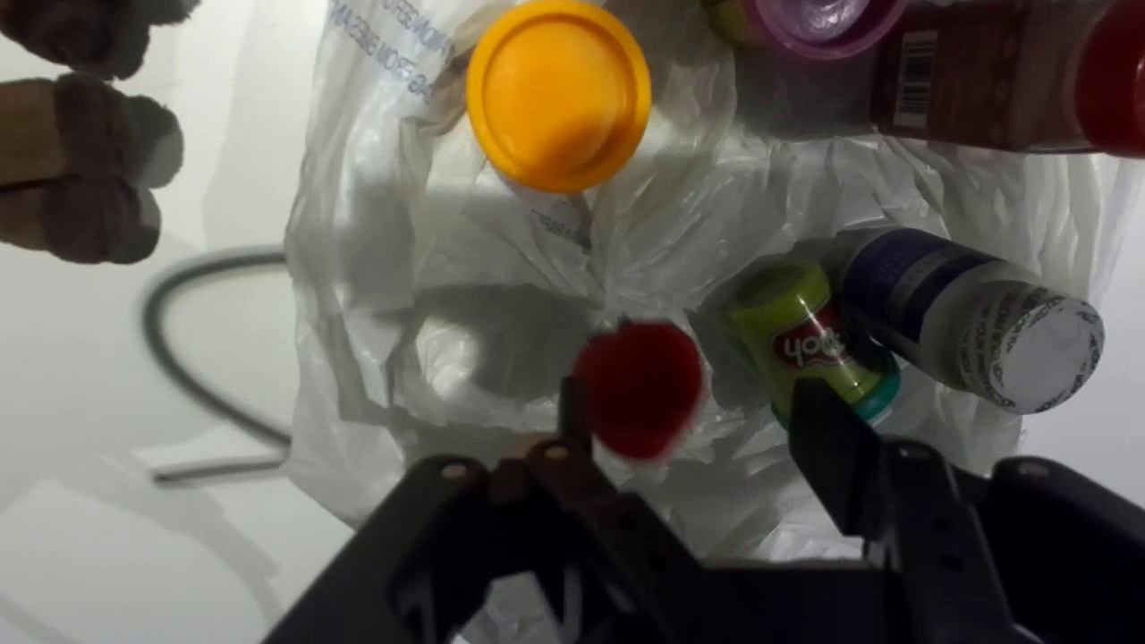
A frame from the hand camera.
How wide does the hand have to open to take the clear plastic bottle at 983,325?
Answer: Just about 4.4 centimeters.
